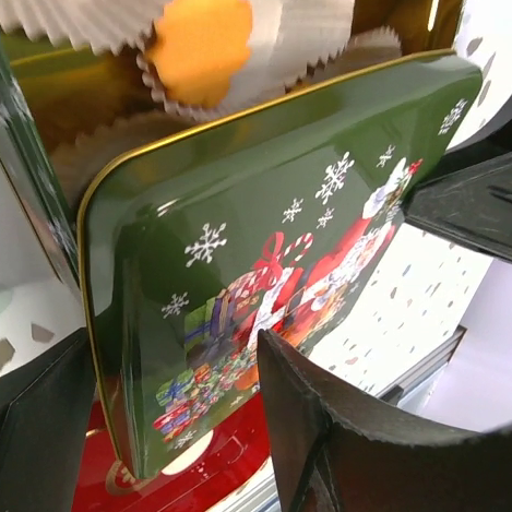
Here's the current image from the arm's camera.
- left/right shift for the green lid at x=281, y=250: right by 0.03 m
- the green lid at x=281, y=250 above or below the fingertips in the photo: above
